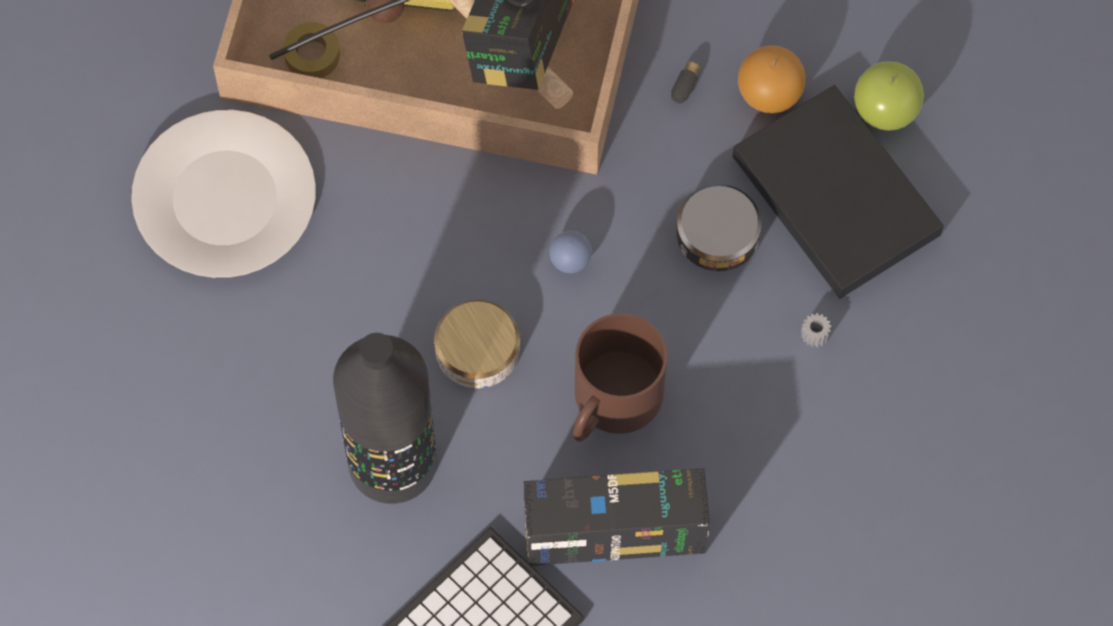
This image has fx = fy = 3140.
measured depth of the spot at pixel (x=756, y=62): 3.2 meters
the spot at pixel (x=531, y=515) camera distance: 3.0 meters
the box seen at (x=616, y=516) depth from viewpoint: 3.0 meters
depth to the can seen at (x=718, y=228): 3.2 meters
